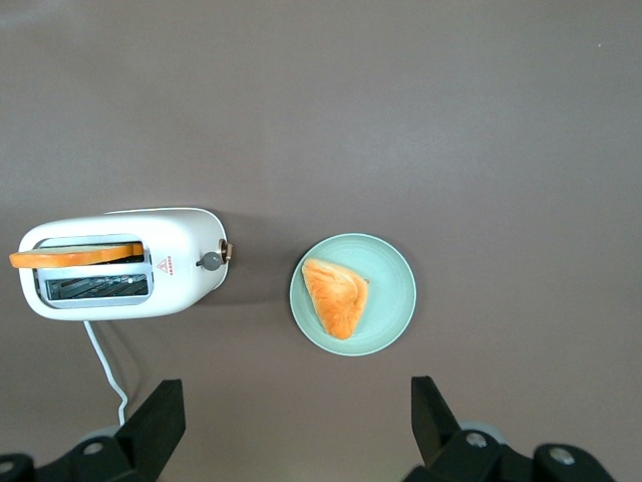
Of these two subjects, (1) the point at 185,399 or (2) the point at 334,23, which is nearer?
(2) the point at 334,23

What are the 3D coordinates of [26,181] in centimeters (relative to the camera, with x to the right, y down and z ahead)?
(-48.4, -9.8, 62.0)

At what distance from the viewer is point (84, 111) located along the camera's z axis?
1.985 feet

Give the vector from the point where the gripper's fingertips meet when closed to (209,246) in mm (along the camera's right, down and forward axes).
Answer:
(-147, -47, 369)

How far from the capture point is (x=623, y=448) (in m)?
0.652

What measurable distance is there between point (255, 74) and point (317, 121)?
0.119 metres

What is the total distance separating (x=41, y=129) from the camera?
2.000 ft

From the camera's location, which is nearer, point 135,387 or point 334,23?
point 334,23

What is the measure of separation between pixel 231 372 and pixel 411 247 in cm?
36.5

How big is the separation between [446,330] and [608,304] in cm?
26.5

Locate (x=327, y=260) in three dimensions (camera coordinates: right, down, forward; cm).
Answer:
(0.4, 2.9, 61.2)

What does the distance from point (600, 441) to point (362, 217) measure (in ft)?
1.830

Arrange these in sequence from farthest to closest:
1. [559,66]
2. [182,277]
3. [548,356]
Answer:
[548,356]
[559,66]
[182,277]

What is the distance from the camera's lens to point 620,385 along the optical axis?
2.095 ft

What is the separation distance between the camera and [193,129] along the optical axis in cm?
60.4

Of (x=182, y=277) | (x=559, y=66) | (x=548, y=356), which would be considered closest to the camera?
(x=182, y=277)

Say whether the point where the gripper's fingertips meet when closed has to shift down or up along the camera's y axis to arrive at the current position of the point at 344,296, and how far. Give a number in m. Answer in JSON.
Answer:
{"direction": "down", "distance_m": 0.029}

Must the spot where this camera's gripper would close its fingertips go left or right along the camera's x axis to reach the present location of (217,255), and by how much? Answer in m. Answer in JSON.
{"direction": "left", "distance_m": 0.128}

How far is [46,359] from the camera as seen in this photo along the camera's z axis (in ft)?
2.148

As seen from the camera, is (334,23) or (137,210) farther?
(137,210)

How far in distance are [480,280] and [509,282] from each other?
0.046 meters

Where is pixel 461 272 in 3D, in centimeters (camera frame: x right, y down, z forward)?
(22.0, 4.9, 62.1)

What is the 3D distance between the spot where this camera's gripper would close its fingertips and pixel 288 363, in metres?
0.516

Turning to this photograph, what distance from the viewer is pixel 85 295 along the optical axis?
1.602ft

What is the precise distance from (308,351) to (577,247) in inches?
18.32

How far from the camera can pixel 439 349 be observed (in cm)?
63.7

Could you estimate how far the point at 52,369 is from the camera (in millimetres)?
657
